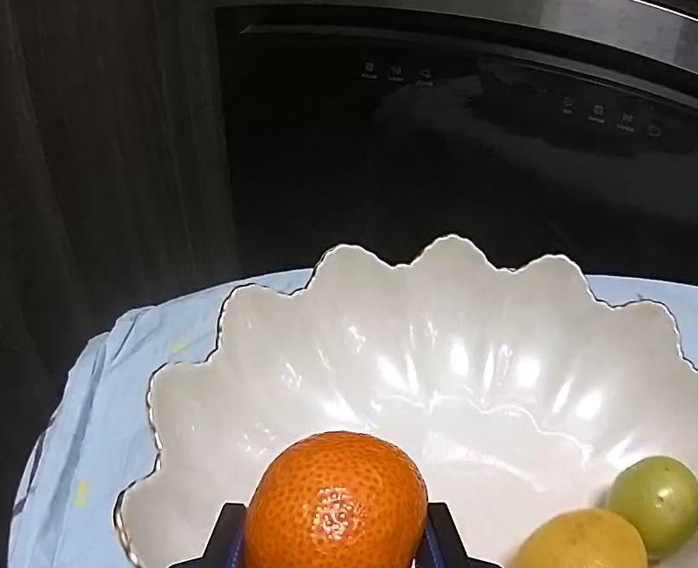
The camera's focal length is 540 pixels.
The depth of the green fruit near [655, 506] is 18 cm.
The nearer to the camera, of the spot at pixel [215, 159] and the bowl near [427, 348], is the bowl near [427, 348].
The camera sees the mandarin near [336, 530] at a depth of 9 cm.
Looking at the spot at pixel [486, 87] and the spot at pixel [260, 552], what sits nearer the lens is the spot at pixel [260, 552].
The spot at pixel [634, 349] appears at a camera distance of 26 cm.
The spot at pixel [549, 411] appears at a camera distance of 27 cm.
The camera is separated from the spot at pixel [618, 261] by 50 cm.
